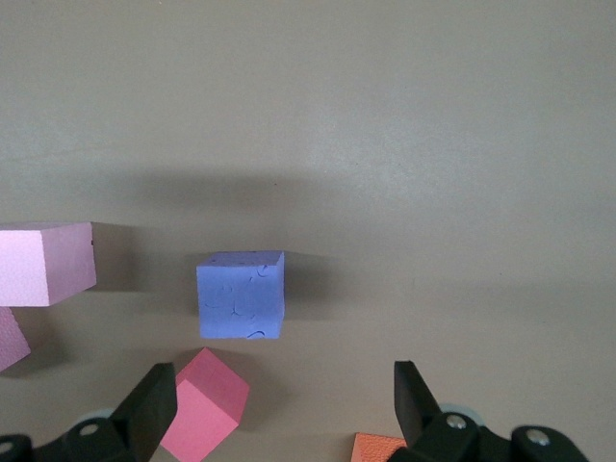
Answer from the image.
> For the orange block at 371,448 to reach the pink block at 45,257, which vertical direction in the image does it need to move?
up
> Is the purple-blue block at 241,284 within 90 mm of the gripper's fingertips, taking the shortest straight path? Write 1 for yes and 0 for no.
0
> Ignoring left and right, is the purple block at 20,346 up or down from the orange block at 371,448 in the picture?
up
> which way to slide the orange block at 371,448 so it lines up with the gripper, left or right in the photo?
left
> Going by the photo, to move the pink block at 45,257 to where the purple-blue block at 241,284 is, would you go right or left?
right
